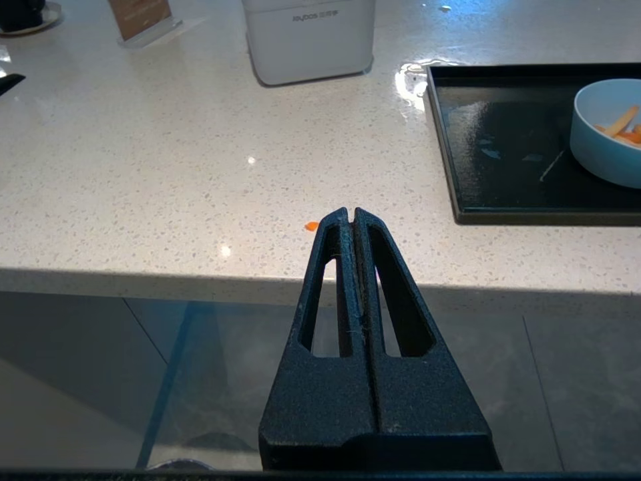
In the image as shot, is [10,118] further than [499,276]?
Yes

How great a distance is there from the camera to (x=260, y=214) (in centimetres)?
38.0

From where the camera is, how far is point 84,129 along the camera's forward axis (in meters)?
0.48

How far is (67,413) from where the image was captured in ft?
2.15

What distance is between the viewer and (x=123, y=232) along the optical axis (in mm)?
371

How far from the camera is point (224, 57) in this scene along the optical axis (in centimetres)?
57.6

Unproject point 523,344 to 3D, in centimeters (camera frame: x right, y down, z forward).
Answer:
(54.1, 27.8, 116.5)

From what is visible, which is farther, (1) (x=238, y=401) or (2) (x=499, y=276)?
(1) (x=238, y=401)

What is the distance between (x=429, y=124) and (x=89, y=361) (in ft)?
2.09

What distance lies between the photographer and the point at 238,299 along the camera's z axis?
0.36 m

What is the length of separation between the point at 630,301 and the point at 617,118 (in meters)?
0.20

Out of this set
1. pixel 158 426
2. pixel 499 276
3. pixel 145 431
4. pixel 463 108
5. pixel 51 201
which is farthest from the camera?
pixel 158 426

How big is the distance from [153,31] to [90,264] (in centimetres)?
42.6

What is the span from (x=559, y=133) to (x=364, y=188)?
21.7cm

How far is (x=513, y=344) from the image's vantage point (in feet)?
3.82

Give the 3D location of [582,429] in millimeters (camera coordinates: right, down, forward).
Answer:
(618, 445, 1022)

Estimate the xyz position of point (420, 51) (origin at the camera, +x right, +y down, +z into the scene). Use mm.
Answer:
(131, -249, 578)

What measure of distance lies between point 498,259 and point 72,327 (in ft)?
2.03

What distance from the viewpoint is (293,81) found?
0.52 meters

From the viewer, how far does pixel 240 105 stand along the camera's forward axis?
0.50m

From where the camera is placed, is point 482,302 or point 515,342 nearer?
point 482,302

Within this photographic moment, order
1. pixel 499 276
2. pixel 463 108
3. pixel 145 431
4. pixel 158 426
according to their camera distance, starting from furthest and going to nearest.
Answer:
pixel 158 426 → pixel 145 431 → pixel 463 108 → pixel 499 276
